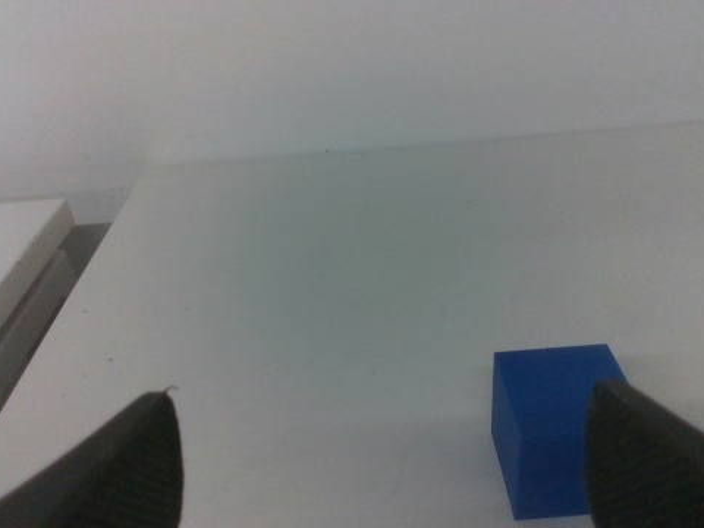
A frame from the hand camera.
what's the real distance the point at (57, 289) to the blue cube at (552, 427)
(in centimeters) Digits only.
45.3
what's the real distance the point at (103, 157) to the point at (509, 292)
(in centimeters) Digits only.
41.6
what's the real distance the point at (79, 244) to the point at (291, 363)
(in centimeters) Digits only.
33.2
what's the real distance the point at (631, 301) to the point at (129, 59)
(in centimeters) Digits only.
45.4
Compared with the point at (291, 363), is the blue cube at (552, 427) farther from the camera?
no
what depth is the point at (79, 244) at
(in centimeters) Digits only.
62.2
